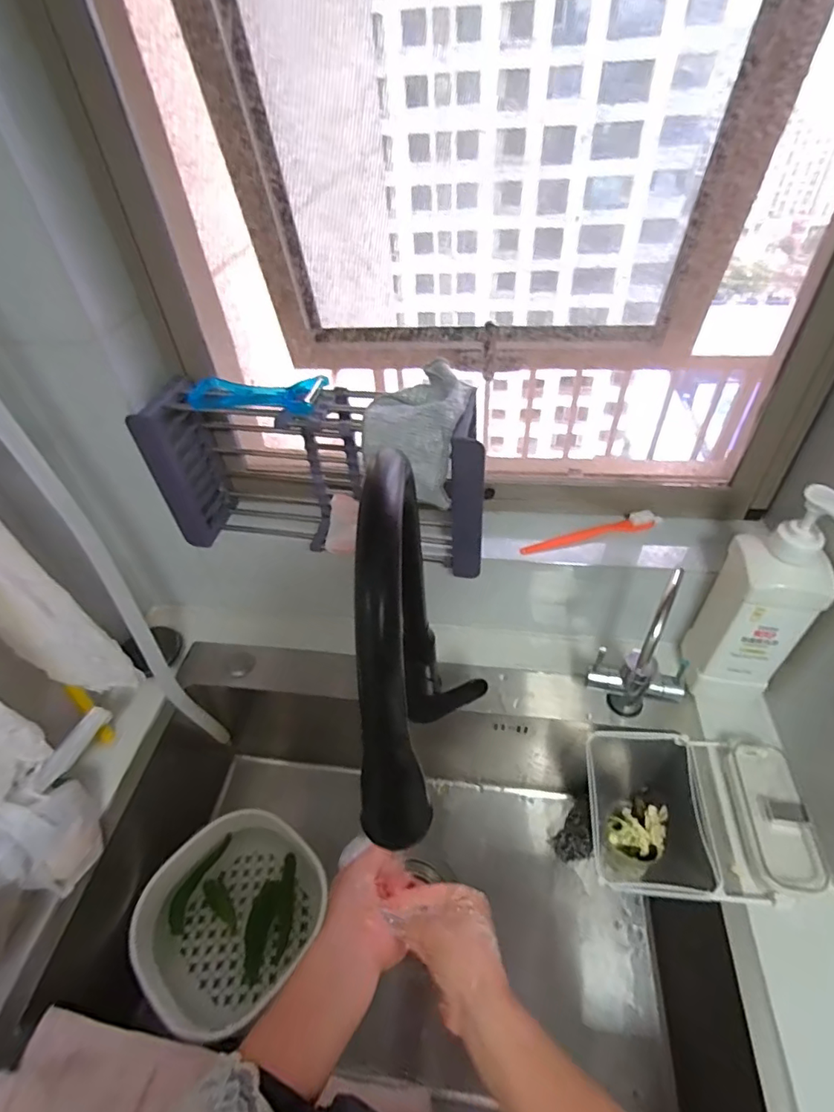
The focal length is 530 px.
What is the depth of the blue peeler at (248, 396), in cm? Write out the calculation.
Opposite edges: (185, 397), (317, 395)
Physical size across the line of sight ≈ 13.4 cm
Size in pixels = √((317 − 185)² + (397 − 395)²) = 132 px
Distance from the camera = focal length × physical size / size in pixels = 530 × 13.4 / 132 = 53.8 cm
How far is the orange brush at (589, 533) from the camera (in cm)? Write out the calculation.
Opposite edges: (519, 549), (657, 518)
Physical size across the line of sight ≈ 17.4 cm
Size in pixels = √((657 − 519)² + (549 − 518)²) = 141 px
Distance from the camera = focal length × physical size / size in pixels = 530 × 17.4 / 141 = 65.4 cm
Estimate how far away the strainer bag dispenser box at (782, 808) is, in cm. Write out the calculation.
Opposite edges: (750, 743), (798, 893)
Physical size across the line of sight ≈ 16.2 cm
Size in pixels = √((798 − 750)² + (893 − 743)²) = 157 px
Distance from the camera = focal length × physical size / size in pixels = 530 × 16.2 / 157 = 54.7 cm
